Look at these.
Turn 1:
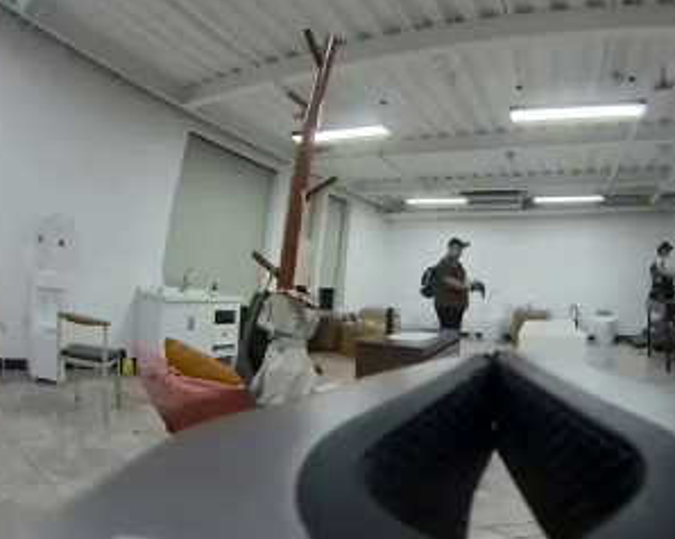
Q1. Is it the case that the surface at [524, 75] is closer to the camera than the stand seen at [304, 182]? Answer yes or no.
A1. No.

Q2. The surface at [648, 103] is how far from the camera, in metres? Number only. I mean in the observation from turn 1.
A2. 1.92

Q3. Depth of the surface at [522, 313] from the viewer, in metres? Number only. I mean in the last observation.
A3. 5.16

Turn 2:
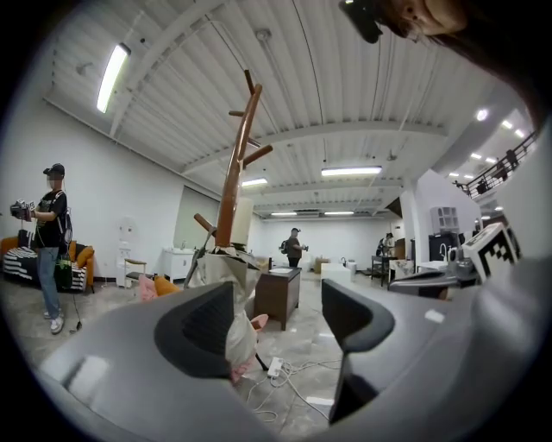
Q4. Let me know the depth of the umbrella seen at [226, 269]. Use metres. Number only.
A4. 0.16

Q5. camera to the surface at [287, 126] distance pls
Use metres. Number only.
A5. 1.69

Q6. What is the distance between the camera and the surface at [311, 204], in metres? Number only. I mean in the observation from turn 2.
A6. 4.78

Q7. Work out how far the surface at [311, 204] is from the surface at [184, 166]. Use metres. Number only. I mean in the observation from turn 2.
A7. 4.24

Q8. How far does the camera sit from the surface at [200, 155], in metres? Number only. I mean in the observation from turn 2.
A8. 2.35

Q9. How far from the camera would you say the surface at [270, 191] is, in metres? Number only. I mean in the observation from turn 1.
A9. 4.89

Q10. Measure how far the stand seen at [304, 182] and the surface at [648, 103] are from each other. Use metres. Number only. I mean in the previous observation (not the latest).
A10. 3.29

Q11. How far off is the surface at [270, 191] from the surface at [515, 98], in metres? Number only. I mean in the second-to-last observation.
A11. 3.47

